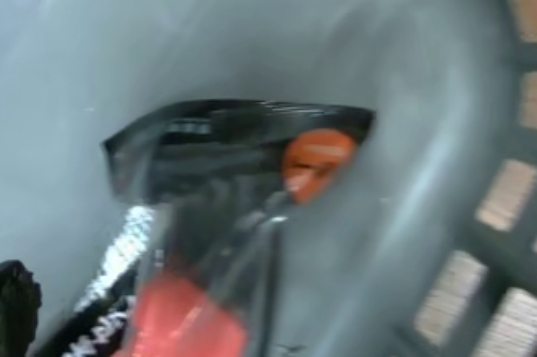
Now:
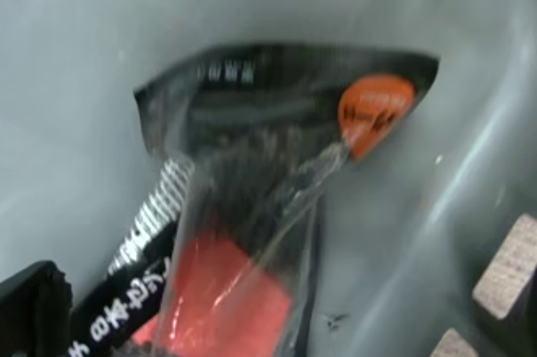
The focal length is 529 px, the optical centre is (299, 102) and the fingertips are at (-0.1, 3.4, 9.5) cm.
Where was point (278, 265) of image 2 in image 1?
[233, 301]
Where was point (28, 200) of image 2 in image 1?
[0, 243]
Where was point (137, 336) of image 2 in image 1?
out of view
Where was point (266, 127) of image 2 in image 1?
[220, 176]
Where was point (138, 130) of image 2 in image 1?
[105, 177]
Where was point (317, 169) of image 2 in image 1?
[265, 214]
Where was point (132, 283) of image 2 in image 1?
[97, 320]
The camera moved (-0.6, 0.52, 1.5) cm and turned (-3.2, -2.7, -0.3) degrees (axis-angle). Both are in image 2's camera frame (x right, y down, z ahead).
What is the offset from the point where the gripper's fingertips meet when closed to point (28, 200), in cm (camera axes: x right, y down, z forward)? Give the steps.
In image 1: (0, 243)
Lens distortion: small
With the camera's turn undone = (0, 243) rotated by (3.2, 2.7, 0.3) degrees = (35, 207)
Shift in x = 35 - 28 = 7 px, too small to triangulate
Estimated depth ~ 12.7 cm
Right of the camera = (x - centre x) * depth / focal length = (28 - 299) * 12.7 / 529 = -6.5 cm
Down from the camera = (y - centre y) * depth / focal length = (200 - 102) * 12.7 / 529 = 2.4 cm
Offset = (right, down, depth) - fingertips = (-6.5, 2.4, 12.7) - (-0.1, 3.4, 9.5) = (-6.4, -1.0, 3.2) cm
Is that point where the fingertips would close? no
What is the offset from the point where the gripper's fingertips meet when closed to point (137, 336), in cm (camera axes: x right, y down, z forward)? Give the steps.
In image 1: out of view, so can't triangulate
Estimated depth ~ 12.3 cm
Right of the camera = (x - centre x) * depth / focal length = (137 - 299) * 12.3 / 529 = -3.8 cm
Down from the camera = (y - centre y) * depth / focal length = (336 - 102) * 12.3 / 529 = 5.4 cm
Offset = (right, down, depth) - fingertips = (-3.8, 5.4, 12.3) - (-0.1, 3.4, 9.5) = (-3.7, 2.0, 2.8) cm
Is that point where the fingertips would close? no
